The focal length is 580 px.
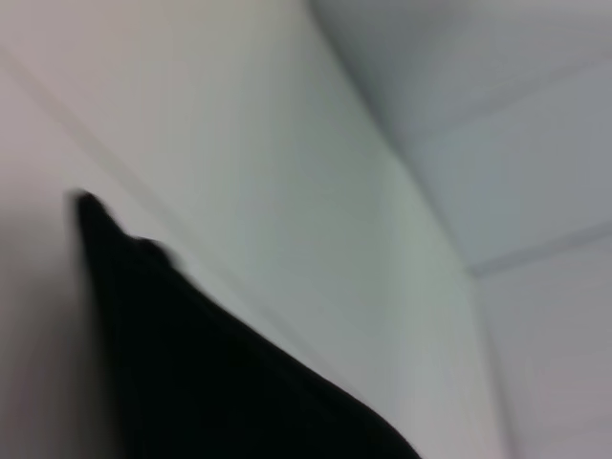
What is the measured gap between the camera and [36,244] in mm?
307

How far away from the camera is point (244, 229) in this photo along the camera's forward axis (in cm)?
50.6

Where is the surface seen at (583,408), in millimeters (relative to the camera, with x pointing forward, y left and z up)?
(950, -459, -285)

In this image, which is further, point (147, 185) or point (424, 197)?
point (424, 197)

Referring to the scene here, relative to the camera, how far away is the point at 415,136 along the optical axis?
1.010 metres

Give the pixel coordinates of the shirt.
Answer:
[191, 382]

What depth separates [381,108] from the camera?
0.979 metres

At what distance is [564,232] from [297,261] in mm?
741

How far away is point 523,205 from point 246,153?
2.323 ft

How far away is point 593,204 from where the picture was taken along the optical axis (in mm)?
1075

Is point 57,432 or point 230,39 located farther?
point 230,39

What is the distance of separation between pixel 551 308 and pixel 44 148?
96.3 cm

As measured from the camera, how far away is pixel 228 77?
1.918ft

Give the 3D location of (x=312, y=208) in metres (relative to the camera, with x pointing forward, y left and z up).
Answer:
(0.655, -0.014, 0.027)

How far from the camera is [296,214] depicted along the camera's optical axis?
613mm

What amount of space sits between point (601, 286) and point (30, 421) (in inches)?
39.70

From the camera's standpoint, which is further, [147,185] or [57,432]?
[147,185]

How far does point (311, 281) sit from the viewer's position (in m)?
0.589
